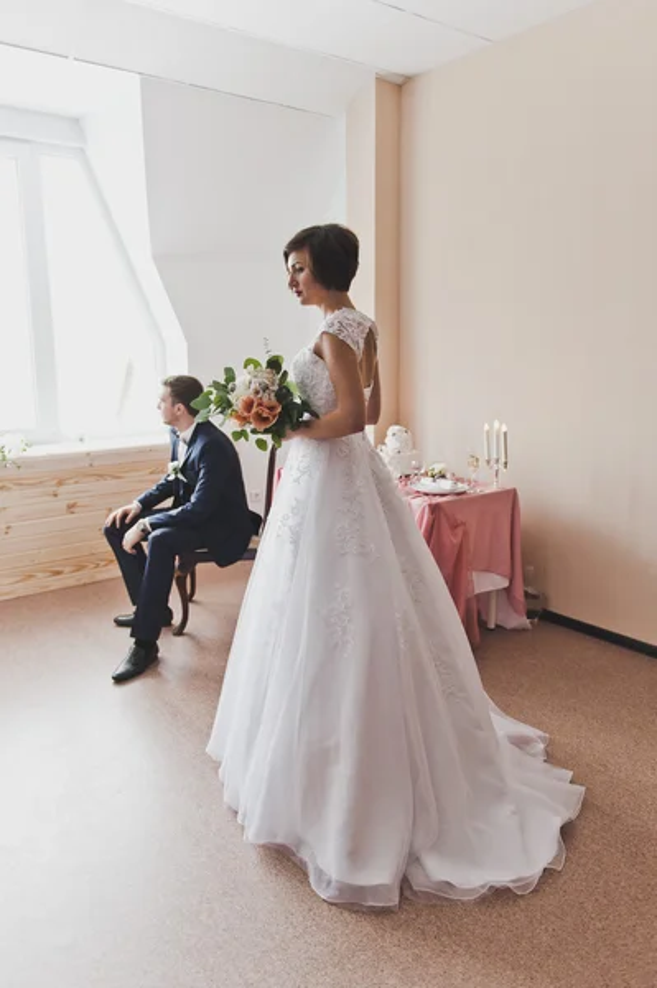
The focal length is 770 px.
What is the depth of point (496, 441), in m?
3.734
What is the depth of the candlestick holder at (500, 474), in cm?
378.5
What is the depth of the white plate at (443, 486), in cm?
362.7
